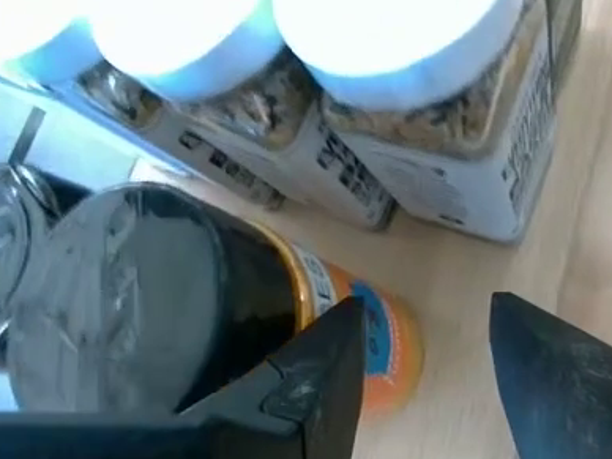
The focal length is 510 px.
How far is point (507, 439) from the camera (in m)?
0.154
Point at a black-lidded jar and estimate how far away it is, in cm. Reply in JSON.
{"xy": [156, 306], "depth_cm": 7.3}
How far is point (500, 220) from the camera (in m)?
0.144
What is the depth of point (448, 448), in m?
0.159
